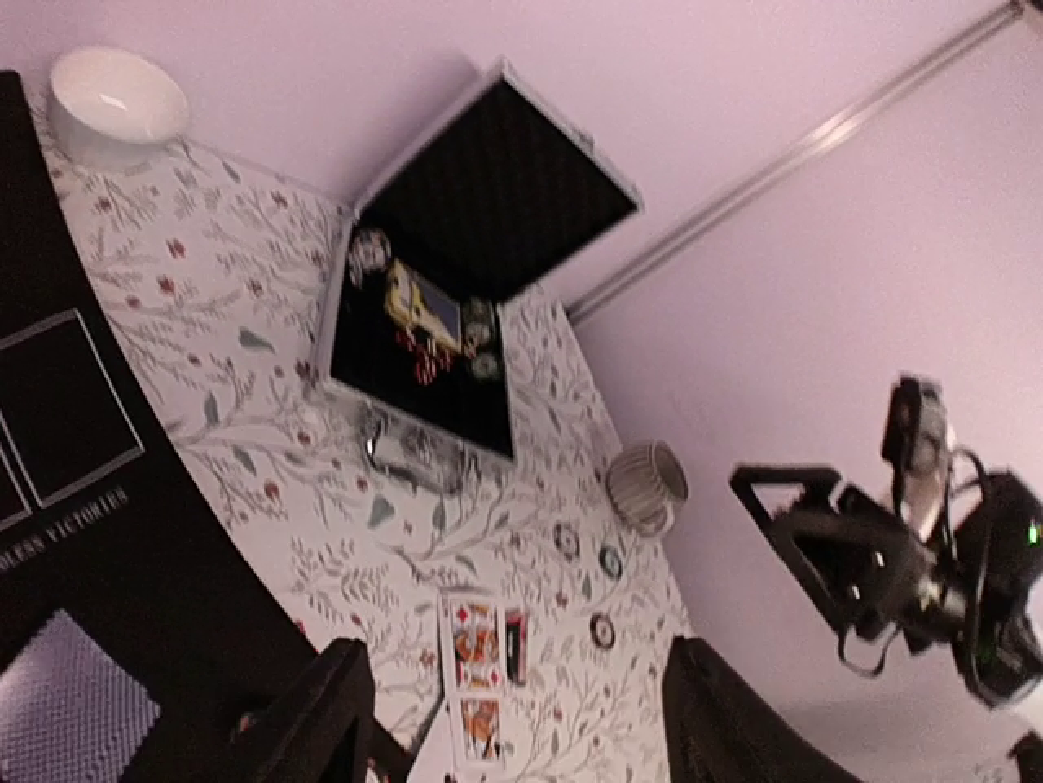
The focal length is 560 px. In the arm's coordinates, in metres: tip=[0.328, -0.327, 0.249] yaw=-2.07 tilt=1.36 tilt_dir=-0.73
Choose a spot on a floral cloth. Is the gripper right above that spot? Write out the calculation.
Floral cloth: pixel (204, 252)
Spot straight below the gripper: (170, 722)
Gap right in the picture ~ -0.107 m (measured parallel to the ground, though from here the point appears right of the landing spot)
Gap up in the picture ~ 0.320 m
Picture right, in the arm's axes = (cos(yaw), sin(yaw)) = (cos(-2.07), sin(-2.07)) = (-0.479, -0.878)
Picture up, in the arm's axes = (-sin(yaw), cos(yaw)) = (0.878, -0.479)
Move = gap right * picture right + gap up * picture up = -0.107 * (-0.479, -0.878) + 0.320 * (0.878, -0.479) = (0.332, -0.059) m
Goal = tip + move = (0.328, -0.327) + (0.332, -0.059) = (0.660, -0.386) m
Length of the move = sqrt(0.332**2 + (-0.059)**2) = 0.337 m
Lined up (within 0.02 m)? 0.337 >= 0.02, so no
